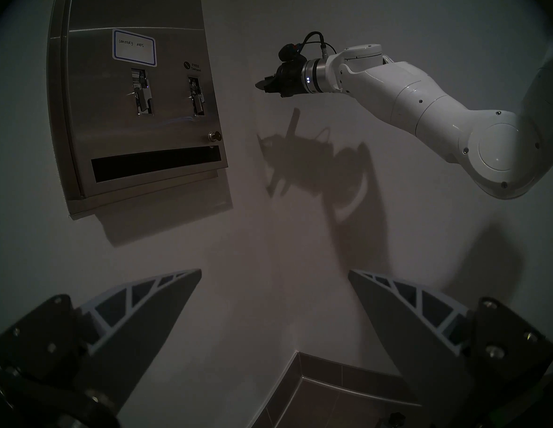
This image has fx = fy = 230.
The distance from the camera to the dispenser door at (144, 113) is 15 inches.
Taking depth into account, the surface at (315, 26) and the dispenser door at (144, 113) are 21 inches apart.
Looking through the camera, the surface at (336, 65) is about 17 inches away.
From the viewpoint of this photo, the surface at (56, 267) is 11 inches away.
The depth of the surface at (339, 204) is 28 inches.
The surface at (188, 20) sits 17 inches from the camera.
